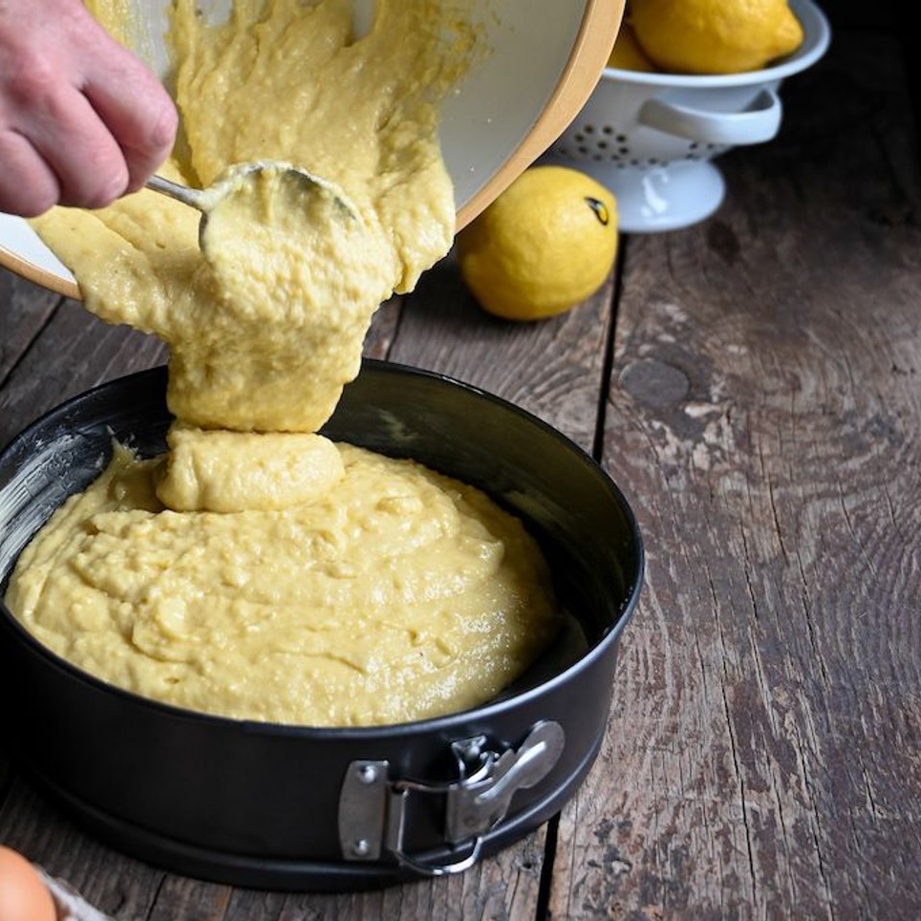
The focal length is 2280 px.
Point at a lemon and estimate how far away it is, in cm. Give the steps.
Pixel: (540, 244)
Edges: (474, 296), (608, 190)
Apparent size = sqrt((608 - 474)^2 + (296 - 190)^2) = 171 px
Real size ≈ 7.4 cm
Distance = focal length * real size / apparent size = 2280 * 7.4 / 171 = 98.7 cm
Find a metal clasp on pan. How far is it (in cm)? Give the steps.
Pixel: (460, 800)
Edges: (342, 837), (560, 754)
Apparent size = sqrt((560 - 342)^2 + (837 - 754)^2) = 233 px
Real size ≈ 7.1 cm
Distance = focal length * real size / apparent size = 2280 * 7.1 / 233 = 69.5 cm
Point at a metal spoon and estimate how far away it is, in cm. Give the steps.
Pixel: (246, 177)
Edges: (146, 184), (337, 187)
Apparent size = sqrt((337 - 146)^2 + (187 - 184)^2) = 191 px
Real size ≈ 6.3 cm
Distance = focal length * real size / apparent size = 2280 * 6.3 / 191 = 75.2 cm
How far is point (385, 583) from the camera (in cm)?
77.9
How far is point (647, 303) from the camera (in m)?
1.052
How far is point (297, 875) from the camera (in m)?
0.721
